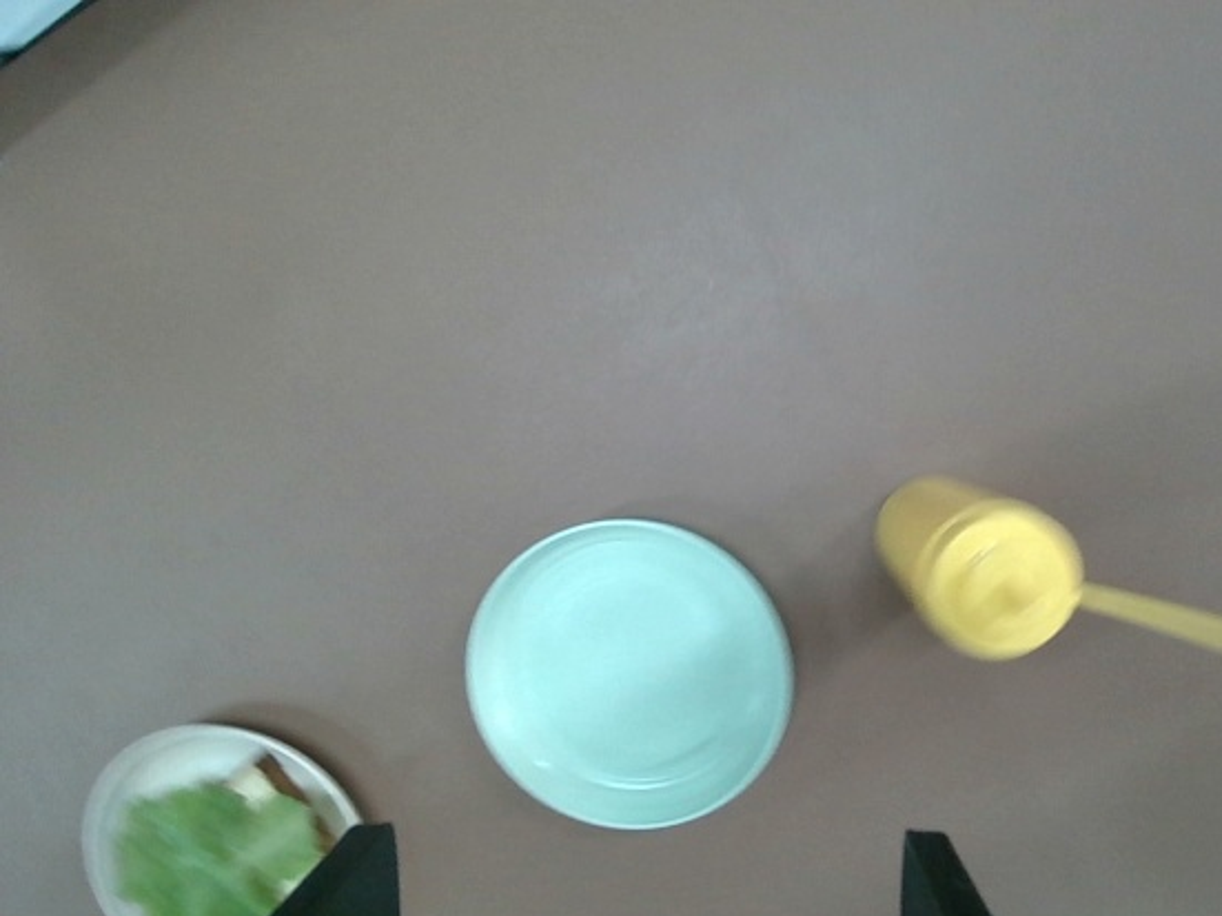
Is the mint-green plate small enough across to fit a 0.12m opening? no
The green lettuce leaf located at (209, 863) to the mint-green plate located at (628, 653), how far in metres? Just about 0.329m.
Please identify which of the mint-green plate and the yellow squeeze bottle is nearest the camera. Looks like the yellow squeeze bottle.
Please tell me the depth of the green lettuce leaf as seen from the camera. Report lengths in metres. 0.580m from the camera.
